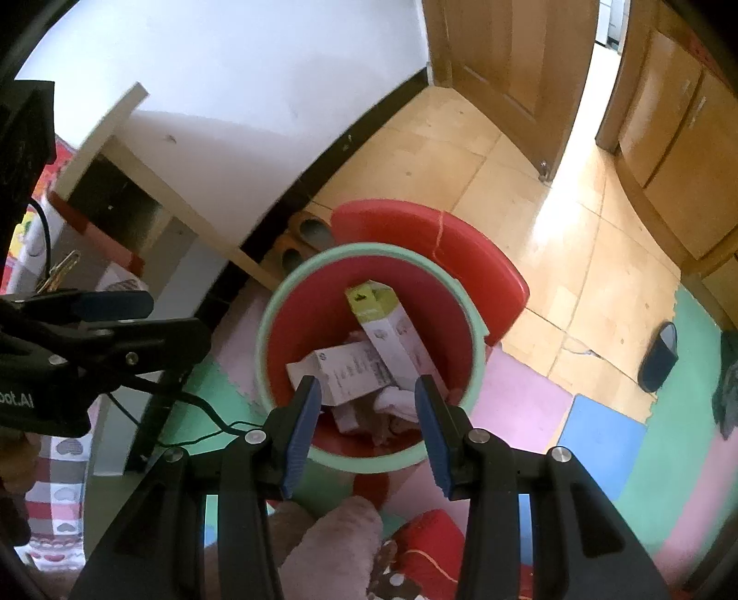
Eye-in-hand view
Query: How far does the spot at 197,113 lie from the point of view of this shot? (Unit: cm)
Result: Somewhere near 49.8 cm.
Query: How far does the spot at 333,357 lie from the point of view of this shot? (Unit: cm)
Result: Somewhere near 37.2 cm.
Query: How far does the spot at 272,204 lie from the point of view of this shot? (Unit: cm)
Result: Somewhere near 88.9 cm.
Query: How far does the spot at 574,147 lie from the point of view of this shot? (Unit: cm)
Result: Somewhere near 84.6 cm.
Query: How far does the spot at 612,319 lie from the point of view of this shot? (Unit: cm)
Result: Somewhere near 64.5 cm.
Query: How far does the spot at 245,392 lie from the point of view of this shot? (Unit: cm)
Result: Somewhere near 83.4 cm.
